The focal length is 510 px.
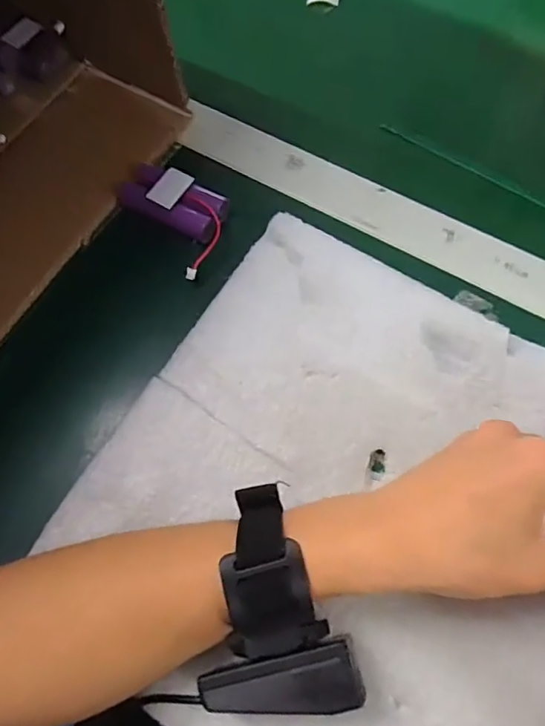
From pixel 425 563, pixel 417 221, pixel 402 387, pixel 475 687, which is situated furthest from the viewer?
pixel 417 221

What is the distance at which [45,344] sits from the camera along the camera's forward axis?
333 mm

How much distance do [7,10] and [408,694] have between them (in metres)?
0.527

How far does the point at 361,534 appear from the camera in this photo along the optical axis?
0.715 feet

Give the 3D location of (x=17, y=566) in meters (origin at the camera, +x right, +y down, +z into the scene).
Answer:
(-0.120, 0.096, 0.242)

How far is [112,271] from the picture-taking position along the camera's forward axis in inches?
13.78

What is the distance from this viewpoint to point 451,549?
214 millimetres

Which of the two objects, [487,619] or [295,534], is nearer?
[295,534]

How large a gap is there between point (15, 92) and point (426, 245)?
1.082 feet

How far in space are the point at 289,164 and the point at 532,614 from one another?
32.3 cm

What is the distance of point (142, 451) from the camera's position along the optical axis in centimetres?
29.1

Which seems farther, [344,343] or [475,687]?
[344,343]

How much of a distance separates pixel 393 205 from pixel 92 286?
218 millimetres

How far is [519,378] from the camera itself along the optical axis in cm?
30.7

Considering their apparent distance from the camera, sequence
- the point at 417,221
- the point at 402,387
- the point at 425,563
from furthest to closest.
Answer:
the point at 417,221, the point at 402,387, the point at 425,563

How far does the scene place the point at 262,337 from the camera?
12.55 inches

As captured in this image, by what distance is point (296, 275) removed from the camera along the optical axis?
0.333m

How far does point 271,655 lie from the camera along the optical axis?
8.94 inches

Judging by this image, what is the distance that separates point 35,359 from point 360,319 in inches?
8.26

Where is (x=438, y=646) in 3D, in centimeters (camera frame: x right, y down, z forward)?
(8.3, 14.2, 25.6)

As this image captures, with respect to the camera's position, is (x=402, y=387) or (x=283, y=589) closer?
(x=283, y=589)

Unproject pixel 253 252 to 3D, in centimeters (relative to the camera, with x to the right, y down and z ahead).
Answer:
(-1.3, -7.3, 33.9)

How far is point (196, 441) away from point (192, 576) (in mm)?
86
